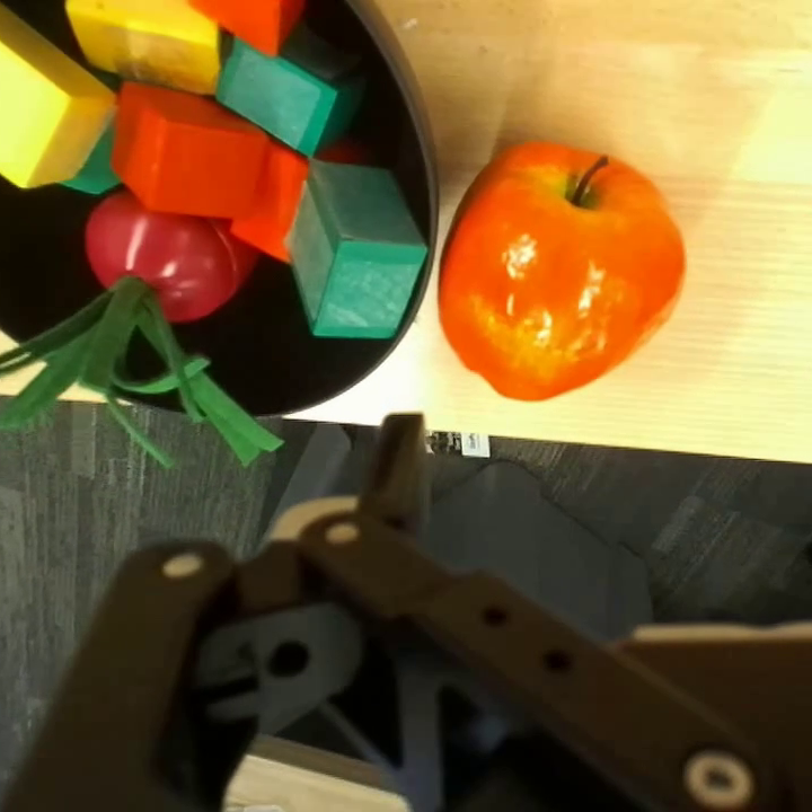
Grasp planning: width of the apple toy in centimetres?
Answer: 8
Can you tell how far the red-orange block at (185, 152) is from the camera in centimetres?
Answer: 27
Depth of the teal block at (356, 258) from the viewer in centimetres?
Answer: 26
how far is the teal block at (356, 258) from the apple toy at (557, 282) in real life
Give it in centimetres.
Answer: 7
